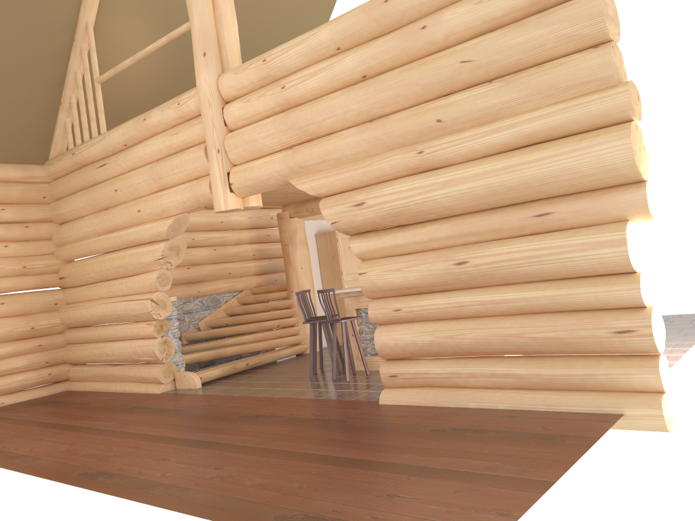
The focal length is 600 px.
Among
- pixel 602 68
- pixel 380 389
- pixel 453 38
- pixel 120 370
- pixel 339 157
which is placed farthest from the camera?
pixel 120 370

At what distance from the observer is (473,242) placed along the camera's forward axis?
6161 mm

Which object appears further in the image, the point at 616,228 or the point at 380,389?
the point at 380,389

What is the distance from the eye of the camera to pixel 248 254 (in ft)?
42.6

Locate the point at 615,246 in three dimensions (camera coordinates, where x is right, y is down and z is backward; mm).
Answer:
(2281, -118, -5115)

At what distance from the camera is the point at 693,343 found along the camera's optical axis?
7715 millimetres

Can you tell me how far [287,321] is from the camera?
12.1m

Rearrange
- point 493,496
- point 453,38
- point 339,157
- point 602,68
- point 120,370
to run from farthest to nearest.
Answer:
point 120,370
point 339,157
point 453,38
point 602,68
point 493,496

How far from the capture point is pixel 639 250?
17.4 ft

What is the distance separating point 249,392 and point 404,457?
4.29 metres

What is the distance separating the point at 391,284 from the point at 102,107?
22.7 feet

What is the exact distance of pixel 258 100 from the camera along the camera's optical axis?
785 cm

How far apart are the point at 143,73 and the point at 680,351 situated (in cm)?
1065

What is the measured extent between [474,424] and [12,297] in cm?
928

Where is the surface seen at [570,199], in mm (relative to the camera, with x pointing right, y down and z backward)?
(2030, -553, -5481)

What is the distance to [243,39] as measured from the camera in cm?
1334

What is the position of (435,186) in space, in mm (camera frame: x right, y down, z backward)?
(899, -760, -6158)

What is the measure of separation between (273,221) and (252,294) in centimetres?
175

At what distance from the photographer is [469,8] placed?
591cm

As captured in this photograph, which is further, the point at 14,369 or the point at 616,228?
the point at 14,369

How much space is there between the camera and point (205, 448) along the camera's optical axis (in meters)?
5.92

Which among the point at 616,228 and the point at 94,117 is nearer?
the point at 616,228

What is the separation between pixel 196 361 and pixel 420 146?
6127mm
